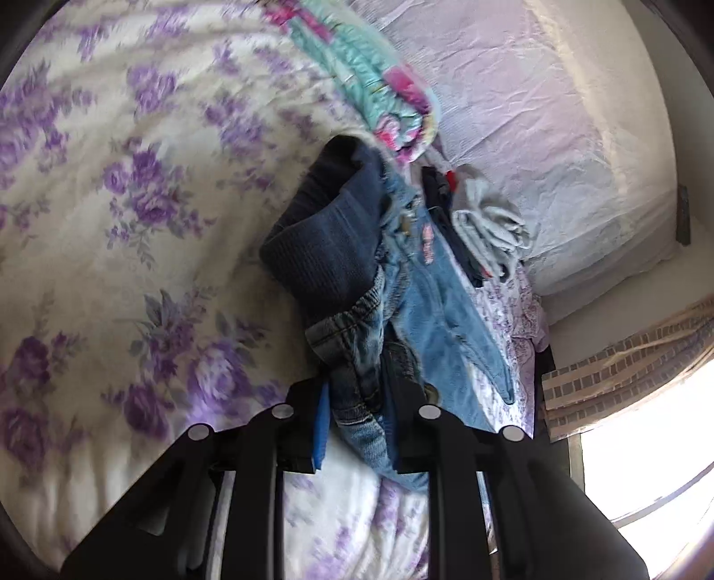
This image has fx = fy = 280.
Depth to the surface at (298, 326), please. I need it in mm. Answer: 141
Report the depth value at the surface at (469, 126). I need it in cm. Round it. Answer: 69
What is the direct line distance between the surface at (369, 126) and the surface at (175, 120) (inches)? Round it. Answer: 14
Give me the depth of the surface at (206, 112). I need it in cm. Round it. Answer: 13
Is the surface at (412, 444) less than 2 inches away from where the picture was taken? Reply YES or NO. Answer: NO.
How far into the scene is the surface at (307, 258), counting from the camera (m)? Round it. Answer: 0.12
